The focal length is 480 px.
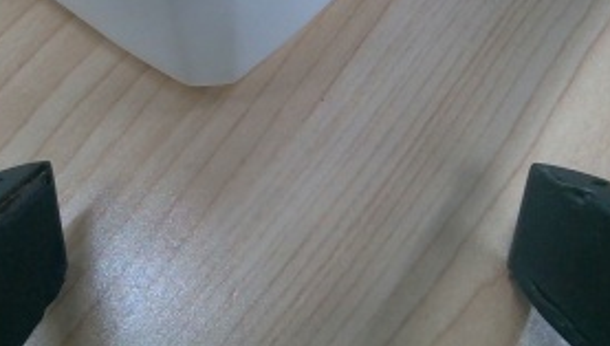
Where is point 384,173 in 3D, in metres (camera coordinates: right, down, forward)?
(0.017, 0.000, 0.109)

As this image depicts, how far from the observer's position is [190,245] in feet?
0.320

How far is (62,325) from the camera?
0.088m

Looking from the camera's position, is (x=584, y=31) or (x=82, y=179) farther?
(x=584, y=31)

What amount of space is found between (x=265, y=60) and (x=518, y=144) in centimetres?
6.3

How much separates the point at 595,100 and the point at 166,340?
114 millimetres

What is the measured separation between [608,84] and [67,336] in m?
0.137

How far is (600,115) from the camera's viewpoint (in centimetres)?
12.2

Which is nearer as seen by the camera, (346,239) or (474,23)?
(346,239)

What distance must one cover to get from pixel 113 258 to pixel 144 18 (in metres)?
0.048

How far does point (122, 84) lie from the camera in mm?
112

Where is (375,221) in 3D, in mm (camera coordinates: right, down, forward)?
(15, 10, 104)

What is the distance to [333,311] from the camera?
0.095 meters

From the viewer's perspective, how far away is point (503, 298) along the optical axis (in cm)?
10.0

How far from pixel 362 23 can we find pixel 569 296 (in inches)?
3.15

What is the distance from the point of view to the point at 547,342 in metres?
0.098

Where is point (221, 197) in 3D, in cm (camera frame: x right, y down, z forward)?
(-1.8, 0.5, 10.3)

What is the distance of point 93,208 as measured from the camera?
99 mm

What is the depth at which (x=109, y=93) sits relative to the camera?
111mm

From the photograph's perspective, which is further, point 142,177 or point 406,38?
point 406,38
